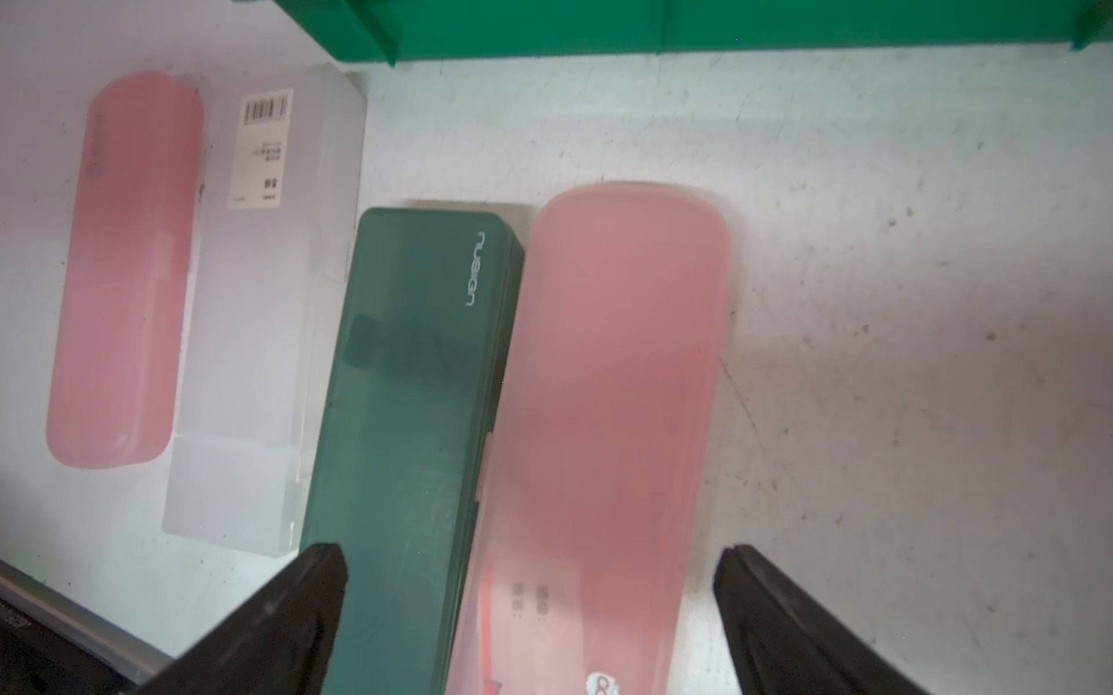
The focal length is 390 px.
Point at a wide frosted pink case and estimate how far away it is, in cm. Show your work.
Position in the image: (597, 442)
Edge pixels: (494, 430), (701, 465)
Size in pixels = sqrt((701 - 494)**2 + (465 - 430)**2) = 210 px
Physical size ~ 7.7 cm
Depth = focal length * physical size / size in pixels = 390 * 7.7 / 210 = 14.3 cm
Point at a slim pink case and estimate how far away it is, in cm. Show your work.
Position in the image: (110, 416)
Edge pixels: (104, 467), (147, 71)
Size in pixels = sqrt((147 - 104)**2 + (467 - 71)**2) = 398 px
Physical size ~ 21.9 cm
Depth = focal length * physical size / size in pixels = 390 * 21.9 / 398 = 21.5 cm
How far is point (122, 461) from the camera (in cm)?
21.1
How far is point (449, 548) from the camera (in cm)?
14.8
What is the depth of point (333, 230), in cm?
19.2
